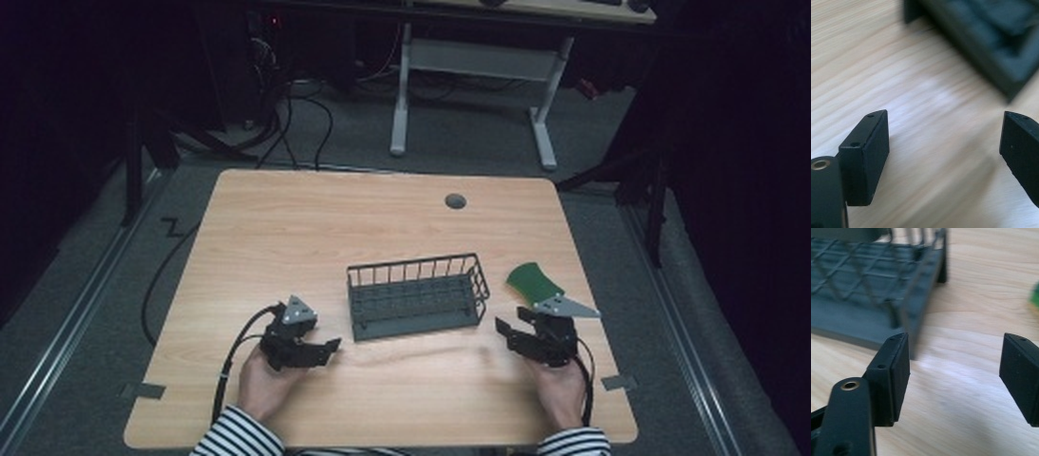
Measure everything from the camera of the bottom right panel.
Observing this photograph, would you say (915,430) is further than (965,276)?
No

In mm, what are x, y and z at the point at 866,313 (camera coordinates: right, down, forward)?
(-39, -19, 141)

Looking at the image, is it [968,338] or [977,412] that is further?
[968,338]

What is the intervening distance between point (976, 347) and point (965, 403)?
0.153 feet

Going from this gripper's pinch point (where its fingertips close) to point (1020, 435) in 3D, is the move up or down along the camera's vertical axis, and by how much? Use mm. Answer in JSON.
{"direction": "down", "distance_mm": 52}

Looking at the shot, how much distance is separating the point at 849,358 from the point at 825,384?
0.084 feet

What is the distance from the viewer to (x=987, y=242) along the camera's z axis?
0.240 m

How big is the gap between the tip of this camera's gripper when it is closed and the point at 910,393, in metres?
0.057

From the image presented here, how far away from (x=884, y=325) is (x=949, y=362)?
0.058 meters

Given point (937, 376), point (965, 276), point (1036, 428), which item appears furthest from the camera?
point (965, 276)

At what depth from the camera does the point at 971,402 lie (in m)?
0.141

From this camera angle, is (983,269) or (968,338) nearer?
(968,338)

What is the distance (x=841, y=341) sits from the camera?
0.182 metres

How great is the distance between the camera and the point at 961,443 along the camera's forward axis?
12.8cm

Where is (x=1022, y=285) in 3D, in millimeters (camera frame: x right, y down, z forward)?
(95, -55, 195)

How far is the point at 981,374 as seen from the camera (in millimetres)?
151

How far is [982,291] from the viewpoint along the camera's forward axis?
0.648 feet

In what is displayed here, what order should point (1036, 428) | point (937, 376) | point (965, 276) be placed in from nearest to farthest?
point (1036, 428) → point (937, 376) → point (965, 276)

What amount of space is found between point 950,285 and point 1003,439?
14.5 centimetres

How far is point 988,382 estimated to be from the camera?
0.147 metres

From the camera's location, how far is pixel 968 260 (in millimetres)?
227

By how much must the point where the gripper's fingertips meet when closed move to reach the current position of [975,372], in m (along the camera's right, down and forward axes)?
(0.022, 0.017, 0.041)

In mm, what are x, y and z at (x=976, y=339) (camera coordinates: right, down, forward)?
(43, -2, 168)

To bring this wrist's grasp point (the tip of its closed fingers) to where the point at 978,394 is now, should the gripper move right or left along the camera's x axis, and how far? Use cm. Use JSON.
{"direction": "right", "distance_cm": 2.1}

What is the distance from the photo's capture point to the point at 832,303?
0.154 m

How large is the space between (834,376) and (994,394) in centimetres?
12.3

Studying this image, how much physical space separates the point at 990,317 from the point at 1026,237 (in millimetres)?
134
